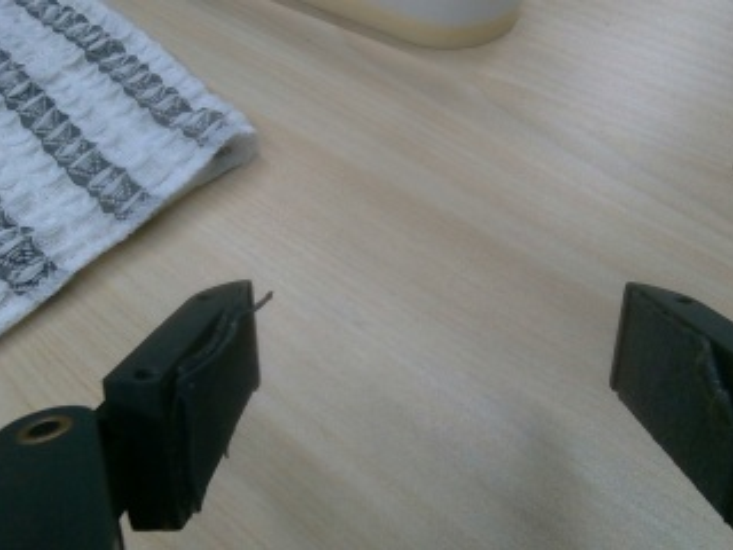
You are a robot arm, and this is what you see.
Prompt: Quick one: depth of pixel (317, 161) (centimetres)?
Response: I'd estimate 17.1 centimetres.

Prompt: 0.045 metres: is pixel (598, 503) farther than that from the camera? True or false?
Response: true

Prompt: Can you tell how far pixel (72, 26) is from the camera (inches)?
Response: Its depth is about 8.4 inches.

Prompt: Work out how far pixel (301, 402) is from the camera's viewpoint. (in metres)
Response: The camera is 0.128 metres from pixel (301, 402).

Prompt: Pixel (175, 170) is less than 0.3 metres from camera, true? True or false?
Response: true

